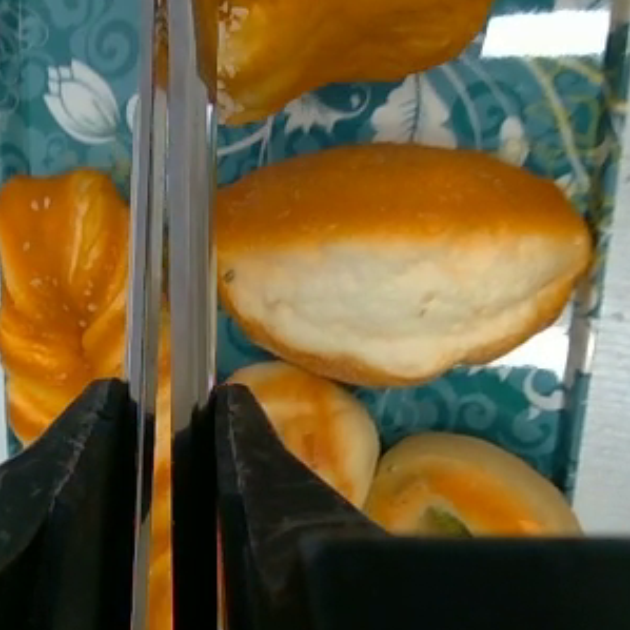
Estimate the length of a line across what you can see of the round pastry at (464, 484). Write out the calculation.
True size ≈ 7.2 cm
Edge pixels: (372, 481), (558, 488)
Apparent size = √((558 - 372)² + (488 - 481)²) = 186 px
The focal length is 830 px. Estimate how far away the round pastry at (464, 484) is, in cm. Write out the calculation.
Distance from the camera = focal length × true size / apparent size = 830 × 7.2 / 186 = 32.1 cm
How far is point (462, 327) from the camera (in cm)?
30.1
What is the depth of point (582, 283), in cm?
32.6
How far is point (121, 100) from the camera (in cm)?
37.6
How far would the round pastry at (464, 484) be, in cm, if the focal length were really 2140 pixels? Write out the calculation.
Distance from the camera = focal length × true size / apparent size = 2140 × 7.2 / 186 = 82.8 cm
